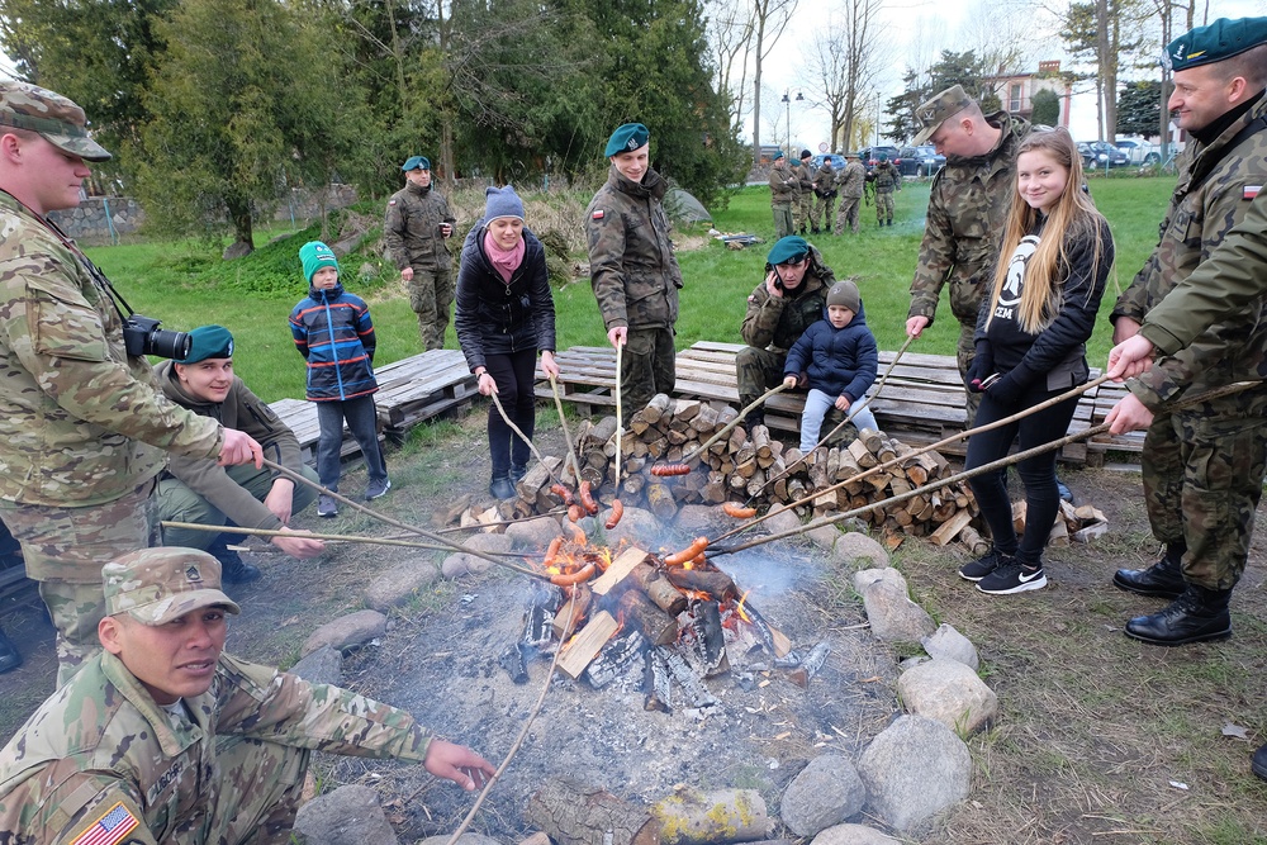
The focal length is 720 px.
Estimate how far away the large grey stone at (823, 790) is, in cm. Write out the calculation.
Edges: (781, 816), (859, 776)
Actual size ~ 30.6 cm
Size in the image = sqrt((859 - 781)**2 + (816 - 776)**2) = 88 px
Depth = focal length * actual size / size in the image = 720 * 30.6 / 88 = 250.4 cm
